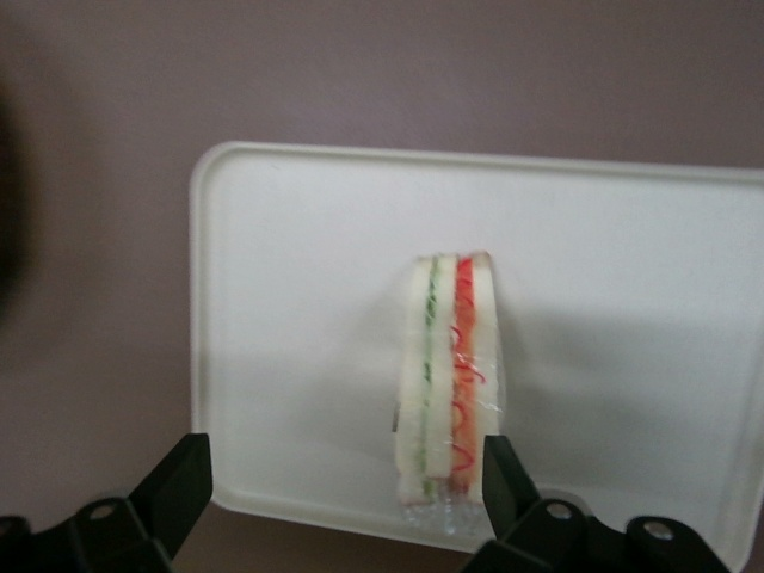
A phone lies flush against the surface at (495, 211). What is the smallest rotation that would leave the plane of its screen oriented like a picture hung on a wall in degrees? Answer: 90°
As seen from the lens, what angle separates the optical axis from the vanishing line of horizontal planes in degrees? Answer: 76°
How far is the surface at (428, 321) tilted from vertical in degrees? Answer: 63°
